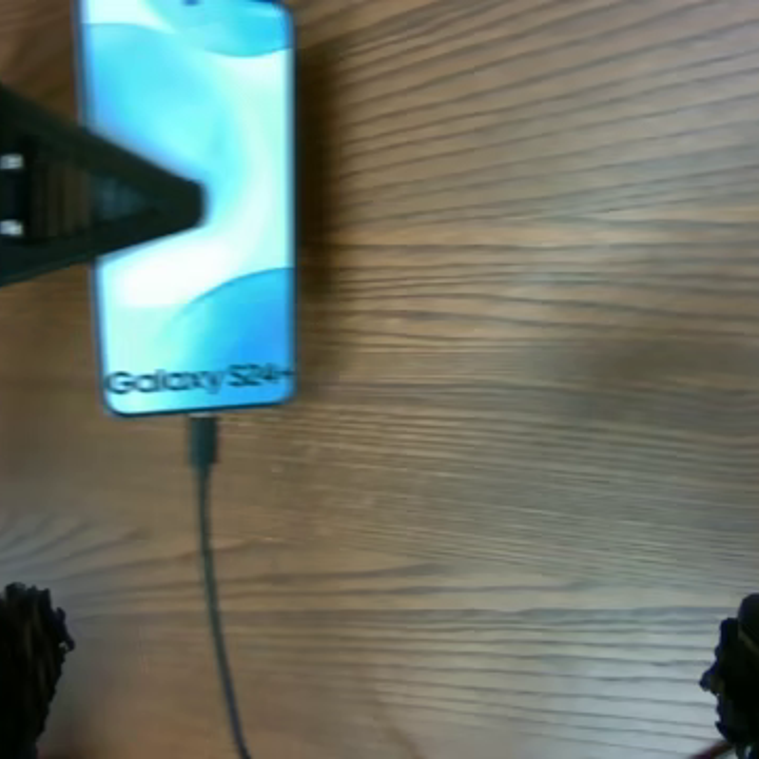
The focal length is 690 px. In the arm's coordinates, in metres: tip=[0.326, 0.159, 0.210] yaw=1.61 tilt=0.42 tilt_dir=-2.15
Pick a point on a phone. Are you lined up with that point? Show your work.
Phone: pixel (184, 60)
Where the gripper would land: (576, 368)
Gap right in the image ≈ -0.135 m
Gap up in the image ≈ 0.117 m
Image right, in the arm's axes = (cos(yaw), sin(yaw)) = (cos(1.61), sin(1.61)) = (-0.039, 0.999)
Image up, in the arm's axes = (-sin(yaw), cos(yaw)) = (-0.999, -0.039)
Move = gap right × image right + gap up × image up = -0.135 × (-0.039, 0.999) + 0.117 × (-0.999, -0.039) = (-0.112, -0.139) m
New position = tip + move = (0.326, 0.159) + (-0.112, -0.139) = (0.214, 0.020) m
Distance to move = √((-0.112)² + (-0.139)²) = 0.179 m
Lined up (within 0.02 m)? 0.179 ≥ 0.02, so no
